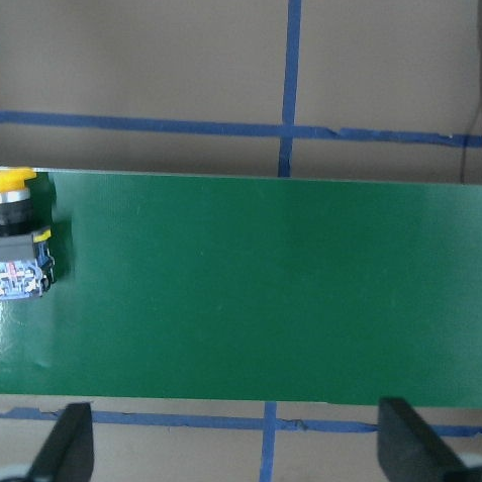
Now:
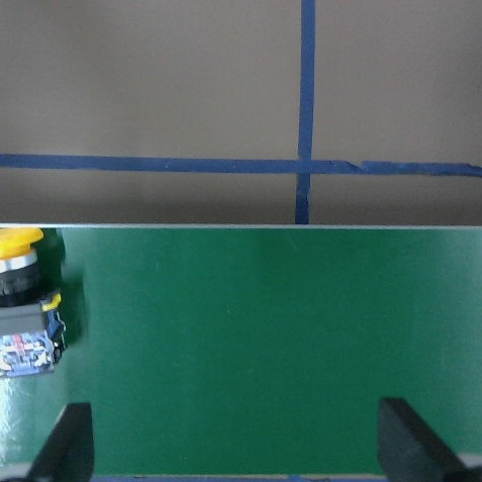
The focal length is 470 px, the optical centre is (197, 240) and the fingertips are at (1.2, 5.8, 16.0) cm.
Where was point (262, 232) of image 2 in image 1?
[233, 182]
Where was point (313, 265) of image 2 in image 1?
[285, 212]
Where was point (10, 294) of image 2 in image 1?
[5, 225]
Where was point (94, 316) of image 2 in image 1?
[80, 254]
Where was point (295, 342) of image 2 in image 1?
[263, 282]
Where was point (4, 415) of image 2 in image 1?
out of view
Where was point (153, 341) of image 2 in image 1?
[133, 277]
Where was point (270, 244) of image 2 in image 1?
[240, 192]
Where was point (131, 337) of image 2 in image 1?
[114, 273]
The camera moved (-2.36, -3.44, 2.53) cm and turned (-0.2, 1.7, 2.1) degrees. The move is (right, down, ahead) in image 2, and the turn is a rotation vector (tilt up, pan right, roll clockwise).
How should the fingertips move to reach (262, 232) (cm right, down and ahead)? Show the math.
In image 1: (233, 182)
Lens distortion: small
With the camera's turn undone = (233, 182) rotated by (0.2, -1.7, -2.1) degrees = (217, 179)
Disparity in y = 179 - 232 = -53 px
Pixels from centre = 179 - 240 = -61 px
Depth = (focal length · move down - pixels from centre · move ahead) / disparity = (470 · (-3.44) - (-61) · 2.53) / (-53) = (-1616.8 - (-154.33)) / (-53) = -1462.47 / (-53) = 27.6 cm
Right of the camera = (x - centre x) · depth / focal length = (262 - 197) · 27.6 / 470 = 3.8 cm
Down from the camera = (y - centre y) · depth / focal length = (232 - 240) · 27.6 / 470 = -0.5 cm
From the fingertips = (right, down, depth) - fingertips = (3.8, -0.5, 27.6) - (1.2, 5.8, 16.0) = (2.6, -6.3, 11.6) cm
Would closing now pinch that exact spot? no
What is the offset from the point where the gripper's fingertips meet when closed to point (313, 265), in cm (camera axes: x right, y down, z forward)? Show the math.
In image 1: (285, 212)
Lens distortion: small
With the camera's turn undone = (285, 212) rotated by (0.2, -1.7, -2.1) degrees = (270, 208)
Disparity in y = 208 - 265 = -57 px
Pixels from centre = 208 - 240 = -32 px
Depth = (focal length · move down - pixels from centre · move ahead) / disparity = (470 · (-3.44) - (-32) · 2.53) / (-57) = (-1616.8 - (-80.96)) / (-57) = -1535.84 / (-57) = 26.9 cm
Right of the camera = (x - centre x) · depth / focal length = (313 - 197) · 26.9 / 470 = 6.6 cm
Down from the camera = (y - centre y) · depth / focal length = (265 - 240) · 26.9 / 470 = 1.4 cm
From the fingertips = (right, down, depth) - fingertips = (6.6, 1.4, 26.9) - (1.2, 5.8, 16.0) = (5.4, -4.4, 10.9) cm
Would closing now pinch that exact spot? no
